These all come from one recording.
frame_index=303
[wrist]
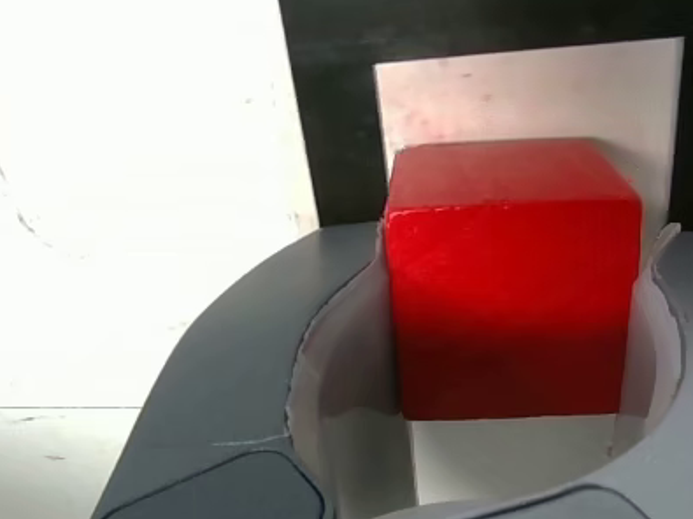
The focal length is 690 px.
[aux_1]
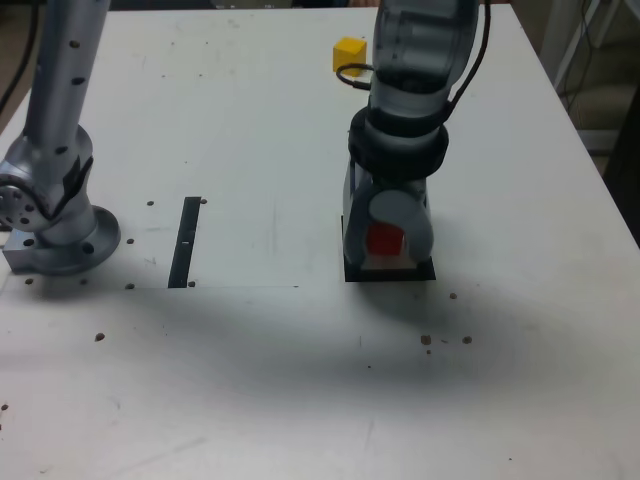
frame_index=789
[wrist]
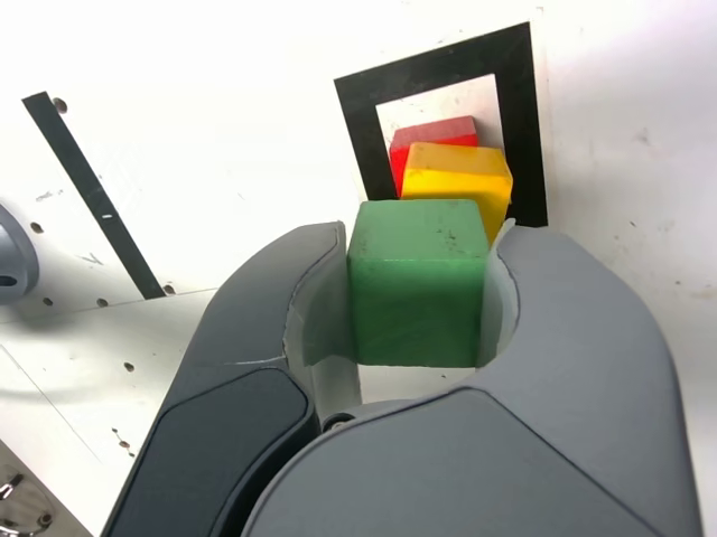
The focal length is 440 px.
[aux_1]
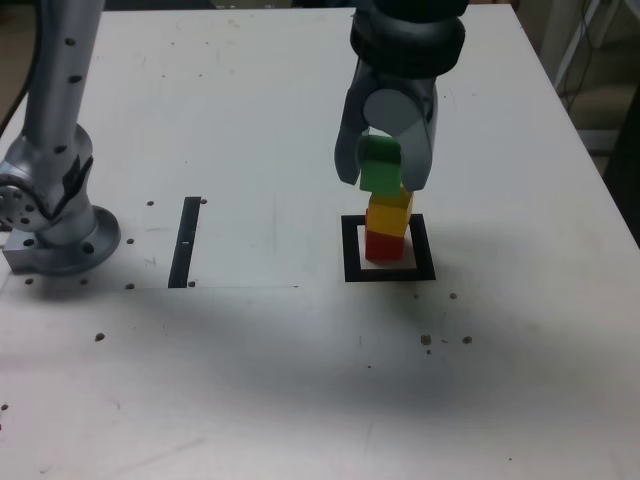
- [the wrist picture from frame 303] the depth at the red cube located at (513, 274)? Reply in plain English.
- The red cube located at (513, 274) has a depth from the camera of 10.8 centimetres.
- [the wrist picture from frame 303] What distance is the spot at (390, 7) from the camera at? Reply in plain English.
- The z-distance from the camera to the spot at (390, 7) is 13.9 centimetres.
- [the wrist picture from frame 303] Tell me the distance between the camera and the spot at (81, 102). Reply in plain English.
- The photo places the spot at (81, 102) at a depth of 16.2 centimetres.
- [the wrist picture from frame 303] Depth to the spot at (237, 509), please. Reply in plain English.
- The spot at (237, 509) has a depth from the camera of 6.9 centimetres.
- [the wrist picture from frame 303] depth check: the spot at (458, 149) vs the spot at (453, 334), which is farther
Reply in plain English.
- Measured from the camera, the farther of the spot at (458, 149) and the spot at (453, 334) is the spot at (458, 149).
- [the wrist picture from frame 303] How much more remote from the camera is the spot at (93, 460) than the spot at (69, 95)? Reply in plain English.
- With the spot at (69, 95) set to zero depth, the spot at (93, 460) sits at 5.9 centimetres.
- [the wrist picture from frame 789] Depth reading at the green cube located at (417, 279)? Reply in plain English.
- The z-distance from the camera to the green cube located at (417, 279) is 11.5 centimetres.
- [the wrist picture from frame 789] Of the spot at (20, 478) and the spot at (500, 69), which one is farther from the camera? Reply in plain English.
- When the spot at (500, 69) and the spot at (20, 478) are compared by camera distance, the farther is the spot at (20, 478).
